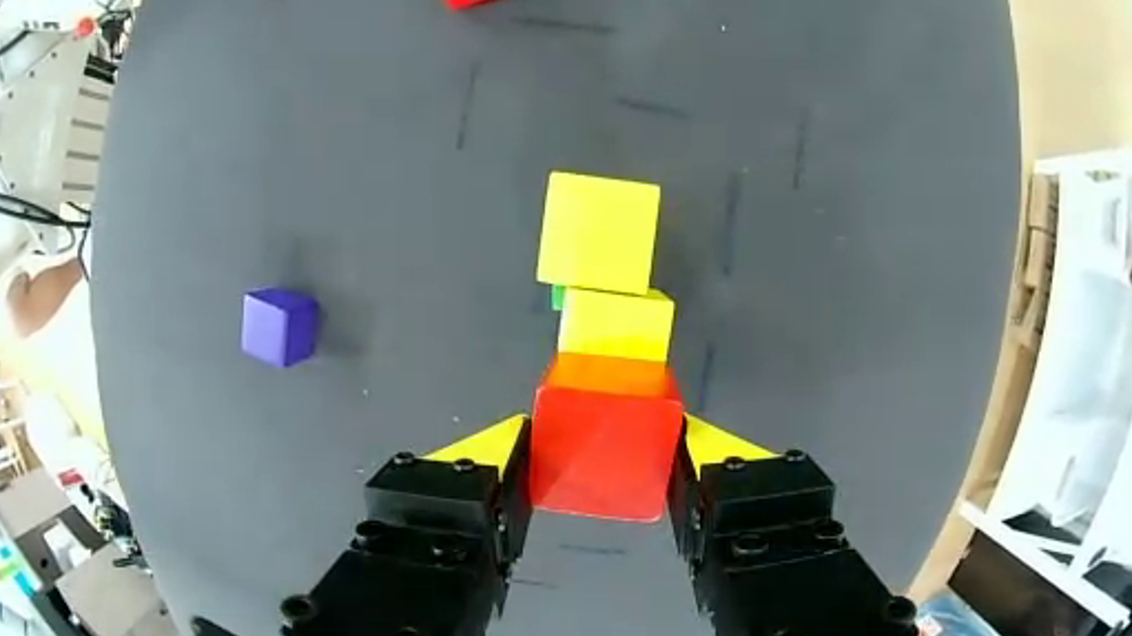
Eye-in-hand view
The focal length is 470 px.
[request] What's the distance between the yellow cubes @ (599, 233) and the purple cube @ (282, 324)?
[reply] approximately 0.163m
[request] Which sits in front relative to the camera, the yellow cubes @ (599, 233) or the purple cube @ (282, 324)?
[reply] the yellow cubes
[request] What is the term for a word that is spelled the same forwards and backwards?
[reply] A palindrome
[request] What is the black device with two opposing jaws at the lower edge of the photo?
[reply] It is a robotic gripper.
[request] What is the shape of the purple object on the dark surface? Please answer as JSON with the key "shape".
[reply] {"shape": "cube"}
[request] For my lab report, what is the width of the yellow cubes @ (599, 233)?
[reply] approximately 0.030m
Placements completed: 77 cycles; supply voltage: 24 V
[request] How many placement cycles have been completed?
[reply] 77 cycles
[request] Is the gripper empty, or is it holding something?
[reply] The gripper is holding a red block.
